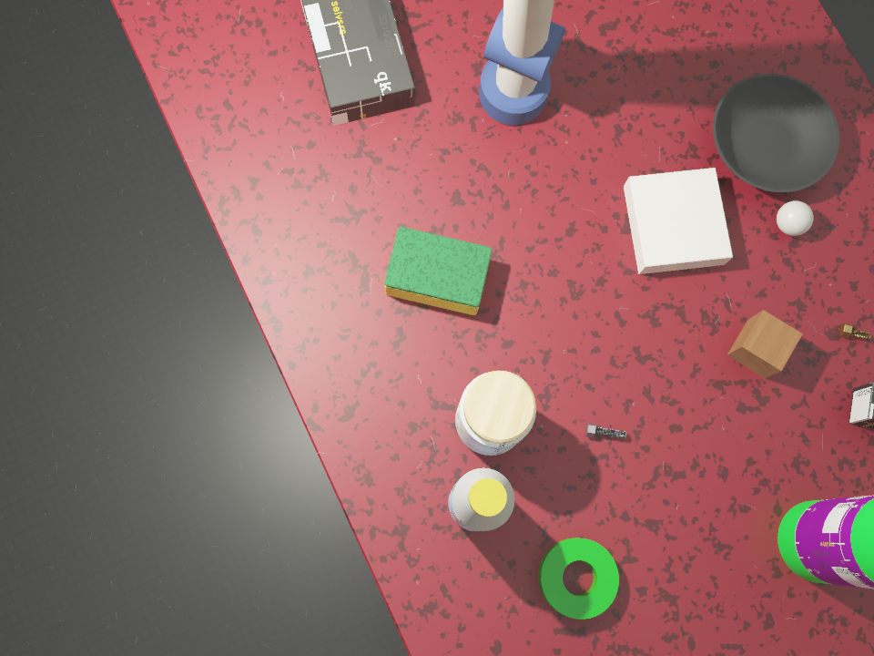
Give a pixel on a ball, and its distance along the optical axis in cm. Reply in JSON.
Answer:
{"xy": [795, 218], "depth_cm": 91.8}

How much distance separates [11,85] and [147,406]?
2.128 ft

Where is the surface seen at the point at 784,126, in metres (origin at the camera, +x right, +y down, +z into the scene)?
(0.363, -0.211, 0.970)

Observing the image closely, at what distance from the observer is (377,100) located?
93.2 centimetres

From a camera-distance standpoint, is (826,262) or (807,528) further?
(826,262)

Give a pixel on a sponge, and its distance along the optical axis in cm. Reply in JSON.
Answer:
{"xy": [437, 271], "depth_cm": 88.9}

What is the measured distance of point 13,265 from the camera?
160.8 centimetres

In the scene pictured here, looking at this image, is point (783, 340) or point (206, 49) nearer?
point (783, 340)

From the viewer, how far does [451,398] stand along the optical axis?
903 mm

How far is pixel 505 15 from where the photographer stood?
78.0 centimetres

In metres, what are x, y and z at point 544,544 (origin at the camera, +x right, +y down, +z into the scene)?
(0.102, 0.204, 0.875)

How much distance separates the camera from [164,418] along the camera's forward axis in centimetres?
155.8

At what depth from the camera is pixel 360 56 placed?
3.058 feet

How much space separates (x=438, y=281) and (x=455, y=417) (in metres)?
0.131

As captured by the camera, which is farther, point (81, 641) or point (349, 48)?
point (81, 641)

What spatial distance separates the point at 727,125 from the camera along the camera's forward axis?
962 millimetres

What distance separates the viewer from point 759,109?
3.189 ft

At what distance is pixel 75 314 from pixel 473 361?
3.110ft

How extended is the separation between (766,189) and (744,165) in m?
0.047
